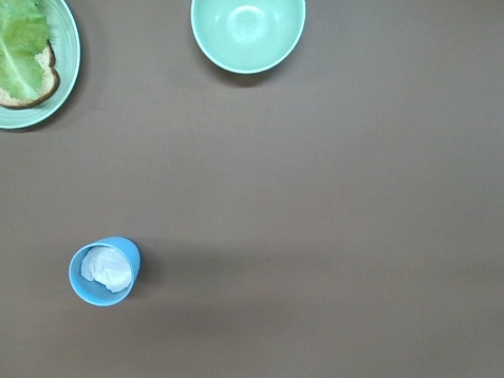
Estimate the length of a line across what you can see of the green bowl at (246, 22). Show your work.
Actual size ≈ 13.3 cm
Edge pixels: (192, 27), (302, 27)
Size in pixels = 302 − 192 = 110 px
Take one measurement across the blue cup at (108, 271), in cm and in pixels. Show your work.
Actual size ≈ 8.5 cm
Edge pixels: (69, 271), (138, 271)
Size in pixels = 138 − 69 = 69 px
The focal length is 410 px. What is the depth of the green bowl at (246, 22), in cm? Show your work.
Distance from the camera = focal length × actual size ÷ size in pixels = 410 × 13.3 ÷ 110 = 49.6 cm
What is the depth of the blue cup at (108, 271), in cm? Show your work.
Distance from the camera = focal length × actual size ÷ size in pixels = 410 × 8.5 ÷ 69 = 50.5 cm
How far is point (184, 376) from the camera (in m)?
0.63
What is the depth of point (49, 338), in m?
0.62
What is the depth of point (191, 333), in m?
0.62
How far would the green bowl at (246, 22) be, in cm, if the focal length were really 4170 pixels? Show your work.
Distance from the camera = focal length × actual size ÷ size in pixels = 4170 × 13.3 ÷ 110 = 504.2 cm
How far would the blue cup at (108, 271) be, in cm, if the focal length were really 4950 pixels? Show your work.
Distance from the camera = focal length × actual size ÷ size in pixels = 4950 × 8.5 ÷ 69 = 609.8 cm
